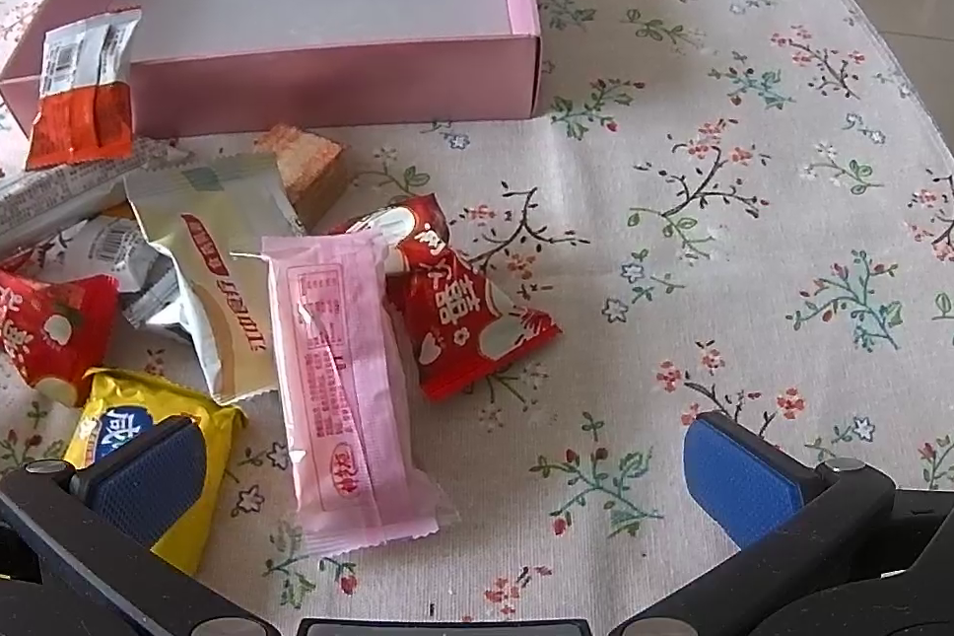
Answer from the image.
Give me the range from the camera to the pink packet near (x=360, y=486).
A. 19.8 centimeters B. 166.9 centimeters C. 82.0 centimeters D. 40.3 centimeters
A

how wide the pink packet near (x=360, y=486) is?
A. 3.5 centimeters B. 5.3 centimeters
A

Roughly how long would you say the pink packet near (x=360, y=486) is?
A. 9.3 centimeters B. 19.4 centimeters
A

